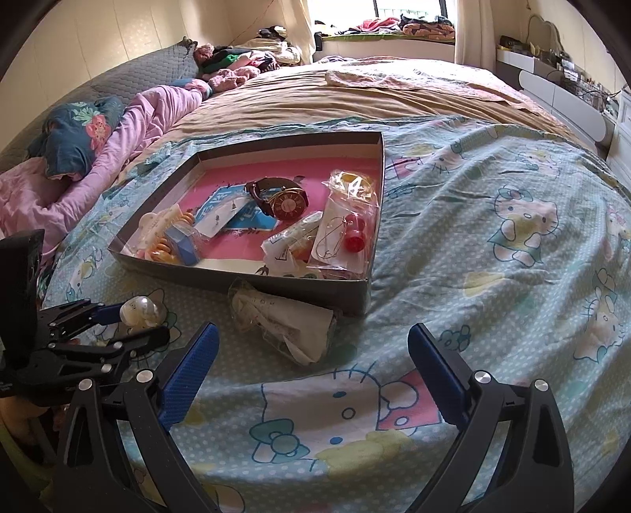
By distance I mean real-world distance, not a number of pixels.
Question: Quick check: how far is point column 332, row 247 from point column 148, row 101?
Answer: 108.9 cm

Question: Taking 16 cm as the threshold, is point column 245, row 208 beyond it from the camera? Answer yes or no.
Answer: Yes

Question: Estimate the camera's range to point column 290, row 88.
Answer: 75.6 cm

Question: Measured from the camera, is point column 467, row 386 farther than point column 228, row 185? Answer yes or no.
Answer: No

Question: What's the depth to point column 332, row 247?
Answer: 17.9 cm

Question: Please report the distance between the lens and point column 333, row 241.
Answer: 18.1 cm

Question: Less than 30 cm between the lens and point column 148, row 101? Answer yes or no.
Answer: No

